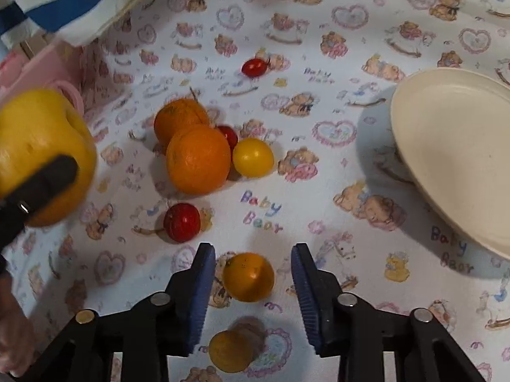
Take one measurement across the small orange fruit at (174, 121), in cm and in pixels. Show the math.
Real size ≈ 4.8 cm
Opposite edges: (154, 132), (202, 106)
Size in the image = sqrt((202 - 154)^2 + (132 - 106)^2) = 55 px
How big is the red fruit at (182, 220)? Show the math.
Real size ≈ 2.7 cm
Opposite edges: (182, 202), (182, 242)
Size in the image = 242 - 202 = 40 px
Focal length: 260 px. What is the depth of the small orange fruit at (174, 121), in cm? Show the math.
Distance from the camera = focal length * real size / size in the image = 260 * 4.8 / 55 = 22.7 cm
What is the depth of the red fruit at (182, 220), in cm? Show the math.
Distance from the camera = focal length * real size / size in the image = 260 * 2.7 / 40 = 17.6 cm
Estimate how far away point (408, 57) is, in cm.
21.1
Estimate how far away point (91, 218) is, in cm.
21.3
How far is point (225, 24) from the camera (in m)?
0.258
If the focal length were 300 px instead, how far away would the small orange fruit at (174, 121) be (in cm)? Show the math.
Distance from the camera = focal length * real size / size in the image = 300 * 4.8 / 55 = 26.2 cm
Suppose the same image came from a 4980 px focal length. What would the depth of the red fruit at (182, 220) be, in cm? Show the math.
Distance from the camera = focal length * real size / size in the image = 4980 * 2.7 / 40 = 336.1 cm
